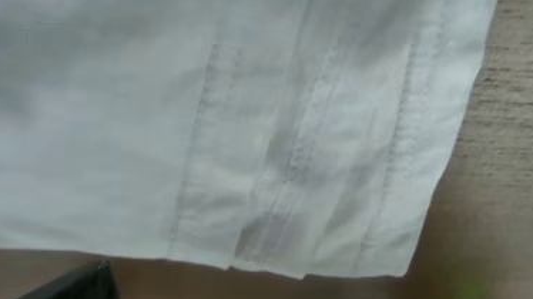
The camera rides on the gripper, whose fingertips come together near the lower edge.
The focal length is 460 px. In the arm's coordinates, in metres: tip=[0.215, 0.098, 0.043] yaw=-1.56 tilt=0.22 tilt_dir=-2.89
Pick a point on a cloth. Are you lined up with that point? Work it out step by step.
Cloth: at (184, 33)
Spot straight below the gripper: (324, 123)
Gap right in the image ≈ -0.036 m
Gap up in the image ≈ 0.030 m
Image right, in the arm's axes = (cos(yaw), sin(yaw)) = (cos(-1.56), sin(-1.56)) = (0.011, -1.000)
Image up, in the arm's axes = (-sin(yaw), cos(yaw)) = (1.000, 0.011)
Move = gap right × image right + gap up × image up = -0.036 × (0.011, -1.000) + 0.030 × (1.000, 0.011) = (0.030, 0.036) m
Target = tip + move = (0.215, 0.098) + (0.030, 0.036) = (0.245, 0.134) m
Length of the move = √(0.030² + 0.036²) = 0.047 m
Lined up (within 0.02 m)? 0.047 ≥ 0.02, so no
